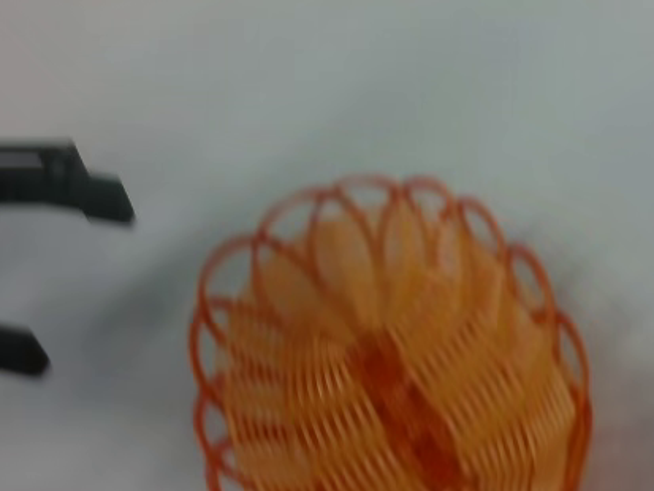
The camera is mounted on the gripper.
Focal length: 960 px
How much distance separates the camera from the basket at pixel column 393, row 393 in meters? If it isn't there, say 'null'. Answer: 0.335m
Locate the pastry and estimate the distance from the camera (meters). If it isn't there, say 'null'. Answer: null
